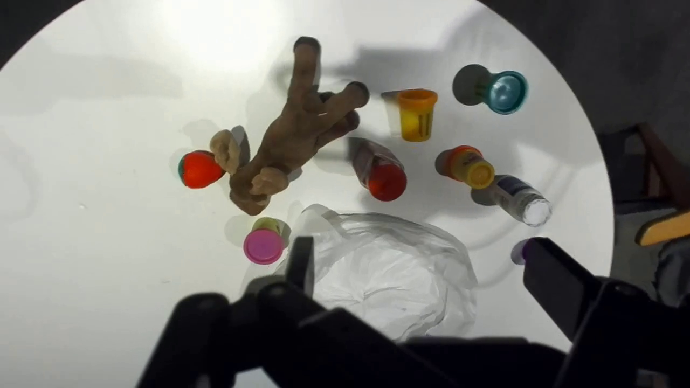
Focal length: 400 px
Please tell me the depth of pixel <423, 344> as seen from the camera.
About 0.096 m.

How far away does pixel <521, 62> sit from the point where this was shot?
About 0.508 m.

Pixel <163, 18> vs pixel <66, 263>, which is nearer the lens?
Pixel <163, 18>.

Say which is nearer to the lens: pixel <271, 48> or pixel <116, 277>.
Pixel <271, 48>.

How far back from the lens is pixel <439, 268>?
About 0.593 m.

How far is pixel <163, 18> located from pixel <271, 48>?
About 0.124 m.

